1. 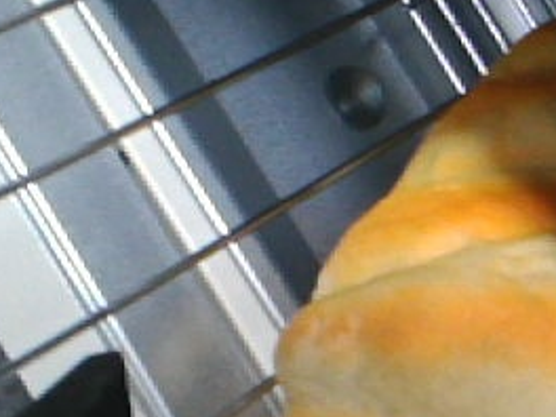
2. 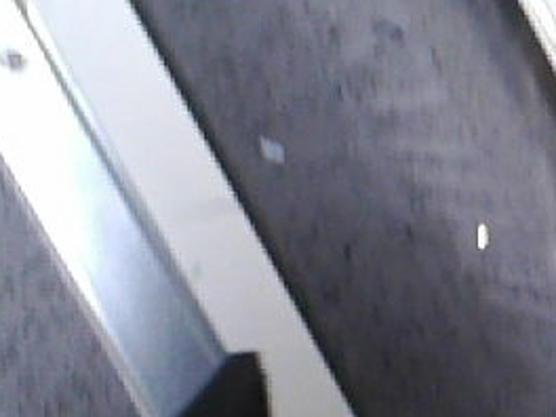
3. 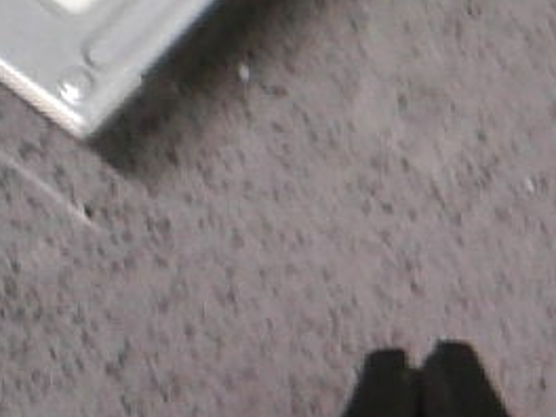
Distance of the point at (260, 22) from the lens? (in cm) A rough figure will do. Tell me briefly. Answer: Looks like 29 cm.
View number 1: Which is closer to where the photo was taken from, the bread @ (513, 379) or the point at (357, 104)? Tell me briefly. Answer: Going with the bread @ (513, 379).
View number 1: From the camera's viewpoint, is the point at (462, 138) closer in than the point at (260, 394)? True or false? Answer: True.
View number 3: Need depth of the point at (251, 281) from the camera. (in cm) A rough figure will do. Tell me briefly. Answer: It's 27 cm away.
